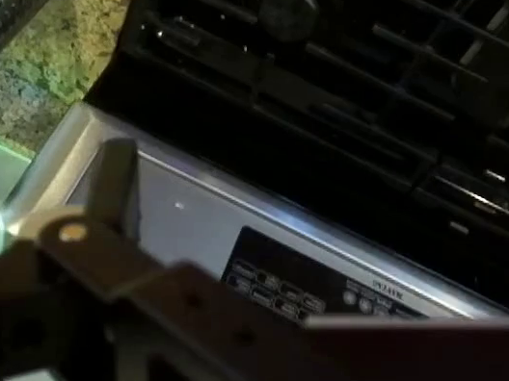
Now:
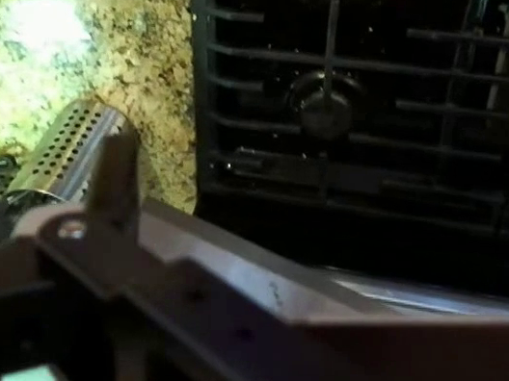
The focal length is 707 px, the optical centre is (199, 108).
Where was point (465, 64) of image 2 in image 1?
[460, 9]
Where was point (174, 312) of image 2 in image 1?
on the gripper
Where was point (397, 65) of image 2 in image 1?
out of view
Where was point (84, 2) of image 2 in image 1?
out of view
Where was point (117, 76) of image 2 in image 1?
out of view
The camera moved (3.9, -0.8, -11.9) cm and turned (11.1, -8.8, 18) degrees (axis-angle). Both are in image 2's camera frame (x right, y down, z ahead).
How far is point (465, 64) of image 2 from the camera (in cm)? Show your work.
In image 1: (460, 9)
Lens distortion: small
Corrected for the turn = (460, 9) rotated by (-11.1, 8.8, -18) degrees = (558, 46)
Disparity in x = 558 − 465 = 93 px
Pixels from centre = 558 − 199 = 359 px
Depth = (focal length × move right − pixels from centre × move ahead) ÷ disparity = (707 × 3.9 − 359 × (-11.9)) ÷ 93 = (2757.3 − (-4272.1)) ÷ 93 = 7029.4 ÷ 93 = 75.6 cm
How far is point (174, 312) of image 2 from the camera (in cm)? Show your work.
In image 1: it moves with the camera, so can't triangulate
Depth ≈ 8.9 cm
